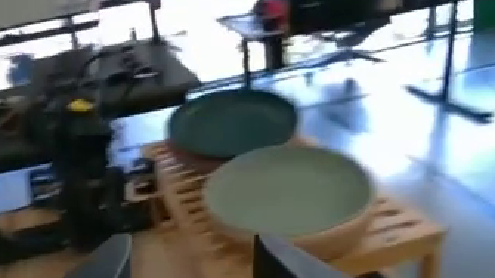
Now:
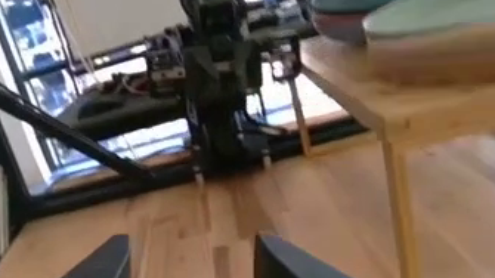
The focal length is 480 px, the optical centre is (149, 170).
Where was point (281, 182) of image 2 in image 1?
[139, 259]
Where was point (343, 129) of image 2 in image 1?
hidden
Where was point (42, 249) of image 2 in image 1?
out of view
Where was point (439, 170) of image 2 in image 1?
hidden
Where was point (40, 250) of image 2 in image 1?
out of view
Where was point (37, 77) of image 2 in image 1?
out of view
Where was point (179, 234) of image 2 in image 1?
out of view
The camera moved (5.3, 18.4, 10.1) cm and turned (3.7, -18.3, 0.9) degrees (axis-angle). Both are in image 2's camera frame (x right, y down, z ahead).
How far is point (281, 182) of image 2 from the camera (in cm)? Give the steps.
Match in image 1: (139, 259)
Lens distortion: small
Corrected for the turn = (139, 259) rotated by (-3.7, 18.3, -0.9) degrees = (300, 296)
Parallax in y = 296 - 182 = 114 px
Pixels from centre = 296 - 170 = 126 px
Depth = (focal length * move down - pixels from centre * move ahead) / parallax = (480 * 18.4 - 126 * 10.1) / 114 = (8832 - 1272.6) / 114 = 7559.4 / 114 = 66.3 cm
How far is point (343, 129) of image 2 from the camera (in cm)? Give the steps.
Match in image 1: hidden, so can't triangulate
Estimated depth ~ 73.8 cm
